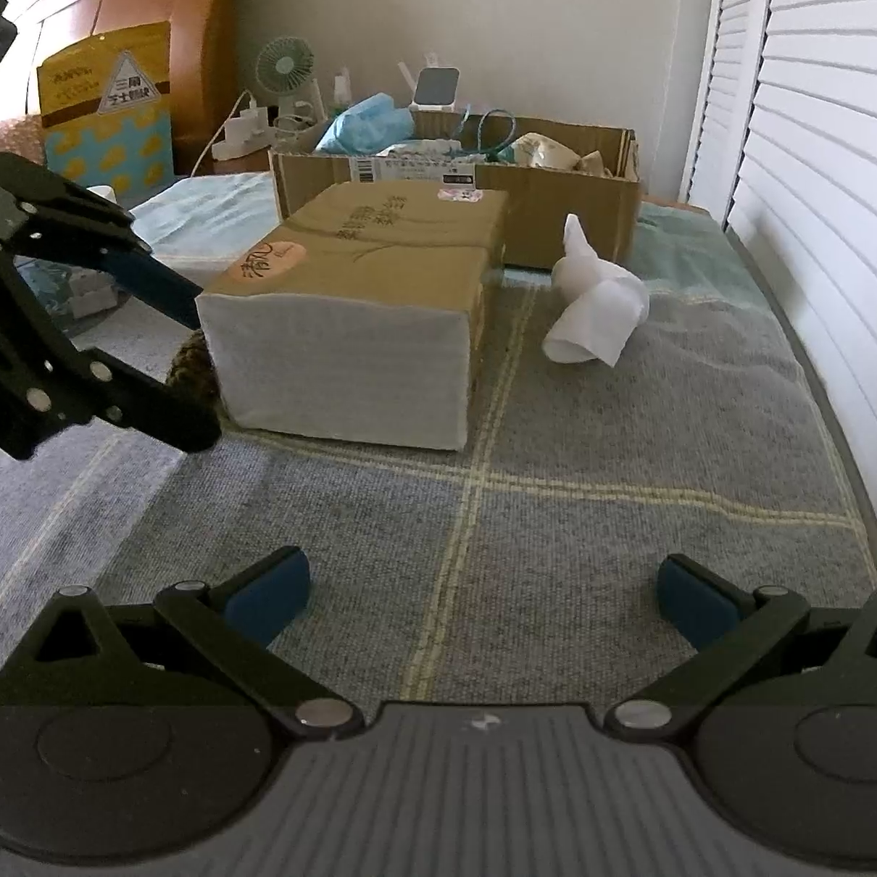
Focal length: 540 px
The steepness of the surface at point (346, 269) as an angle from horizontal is 3°.
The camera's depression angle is 43°.
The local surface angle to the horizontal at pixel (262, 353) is 87°.
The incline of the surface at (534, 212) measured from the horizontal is 86°.
